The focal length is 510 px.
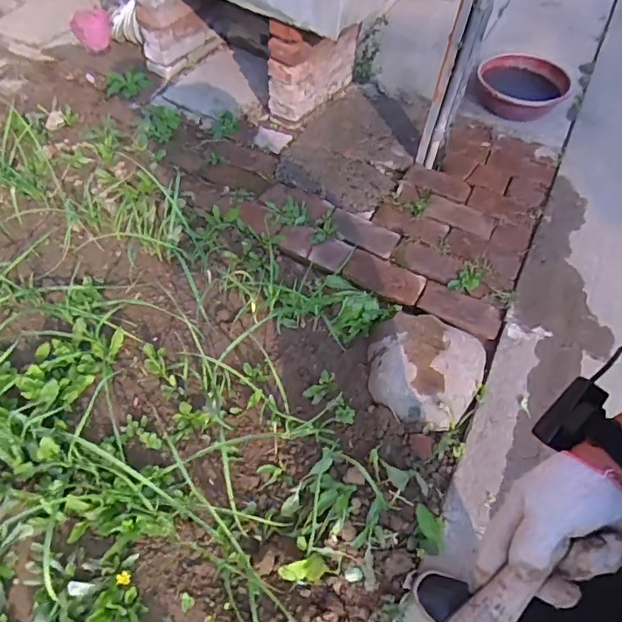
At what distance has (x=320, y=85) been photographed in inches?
75.78

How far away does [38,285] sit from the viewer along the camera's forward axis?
1552mm

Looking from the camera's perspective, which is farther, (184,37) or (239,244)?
(184,37)

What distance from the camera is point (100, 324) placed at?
1.38 m

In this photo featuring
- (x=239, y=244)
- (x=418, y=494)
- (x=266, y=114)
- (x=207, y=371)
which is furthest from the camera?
(x=266, y=114)

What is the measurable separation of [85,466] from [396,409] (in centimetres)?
74.3

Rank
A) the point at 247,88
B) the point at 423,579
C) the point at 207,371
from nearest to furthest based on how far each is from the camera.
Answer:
the point at 423,579
the point at 207,371
the point at 247,88

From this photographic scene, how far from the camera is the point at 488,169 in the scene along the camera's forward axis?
5.902 feet

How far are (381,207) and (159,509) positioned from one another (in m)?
1.10

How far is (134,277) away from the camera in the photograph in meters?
1.56

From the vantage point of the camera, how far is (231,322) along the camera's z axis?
1.50 m

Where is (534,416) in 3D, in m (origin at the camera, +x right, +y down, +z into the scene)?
(0.556, 0.262, 1.281)

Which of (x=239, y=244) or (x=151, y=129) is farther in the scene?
(x=151, y=129)

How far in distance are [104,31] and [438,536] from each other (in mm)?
2227

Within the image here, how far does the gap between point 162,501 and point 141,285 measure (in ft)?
2.30

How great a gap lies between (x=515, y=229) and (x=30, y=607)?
5.287ft

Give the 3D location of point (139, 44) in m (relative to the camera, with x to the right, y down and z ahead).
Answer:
(-0.704, -1.091, 2.110)

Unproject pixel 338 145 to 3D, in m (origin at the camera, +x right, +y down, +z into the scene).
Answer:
(0.099, -0.597, 1.854)

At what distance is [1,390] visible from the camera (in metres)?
1.26

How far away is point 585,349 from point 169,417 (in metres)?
1.13

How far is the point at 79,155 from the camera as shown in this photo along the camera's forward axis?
1.77 metres

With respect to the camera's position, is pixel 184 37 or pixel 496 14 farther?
pixel 496 14

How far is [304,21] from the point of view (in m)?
1.63
